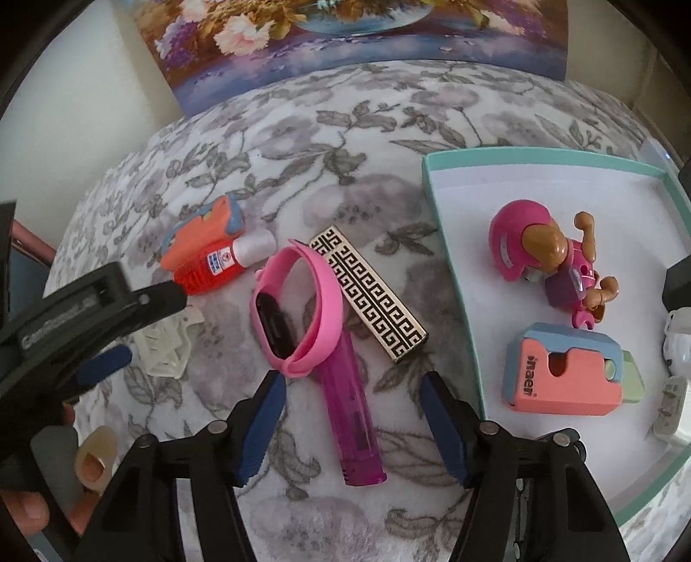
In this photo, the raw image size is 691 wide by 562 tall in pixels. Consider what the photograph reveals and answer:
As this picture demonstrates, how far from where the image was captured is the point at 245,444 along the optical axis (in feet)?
0.223

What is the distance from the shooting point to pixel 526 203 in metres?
0.097

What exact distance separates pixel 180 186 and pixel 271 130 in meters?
0.112

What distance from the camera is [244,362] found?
0.144 metres

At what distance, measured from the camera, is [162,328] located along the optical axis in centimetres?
13.8

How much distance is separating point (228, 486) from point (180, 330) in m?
0.121

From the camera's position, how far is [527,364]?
9.2cm

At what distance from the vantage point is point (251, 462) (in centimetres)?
6.8

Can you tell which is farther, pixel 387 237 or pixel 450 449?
pixel 387 237

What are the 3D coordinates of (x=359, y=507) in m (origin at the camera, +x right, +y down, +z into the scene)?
(0.005, 0.104, 0.107)

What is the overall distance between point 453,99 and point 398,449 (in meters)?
0.282

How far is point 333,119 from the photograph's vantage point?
0.198 m

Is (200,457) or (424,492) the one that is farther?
(424,492)

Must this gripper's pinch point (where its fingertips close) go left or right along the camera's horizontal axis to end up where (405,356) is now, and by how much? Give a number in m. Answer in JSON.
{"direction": "right", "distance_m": 0.025}

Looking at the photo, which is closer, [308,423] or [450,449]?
[450,449]

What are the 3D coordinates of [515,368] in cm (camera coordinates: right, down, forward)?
(7.2, 2.8, 9.7)

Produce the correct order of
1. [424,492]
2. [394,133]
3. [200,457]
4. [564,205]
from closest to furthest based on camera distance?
[200,457] → [424,492] → [564,205] → [394,133]

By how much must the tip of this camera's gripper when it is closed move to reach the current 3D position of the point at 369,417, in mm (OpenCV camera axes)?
(8, 17, -13)

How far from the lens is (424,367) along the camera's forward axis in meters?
0.124

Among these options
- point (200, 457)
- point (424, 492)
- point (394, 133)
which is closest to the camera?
point (200, 457)

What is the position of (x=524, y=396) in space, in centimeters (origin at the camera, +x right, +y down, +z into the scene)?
(7.2, 3.8, 8.8)

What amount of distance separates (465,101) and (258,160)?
201 millimetres

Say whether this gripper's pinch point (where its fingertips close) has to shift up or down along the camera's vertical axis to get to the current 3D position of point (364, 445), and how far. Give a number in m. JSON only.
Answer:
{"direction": "down", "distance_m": 0.028}

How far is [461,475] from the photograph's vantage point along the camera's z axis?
0.060 meters

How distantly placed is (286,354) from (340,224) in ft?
0.276

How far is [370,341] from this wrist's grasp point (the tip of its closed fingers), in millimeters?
20

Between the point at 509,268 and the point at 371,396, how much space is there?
9.2 centimetres
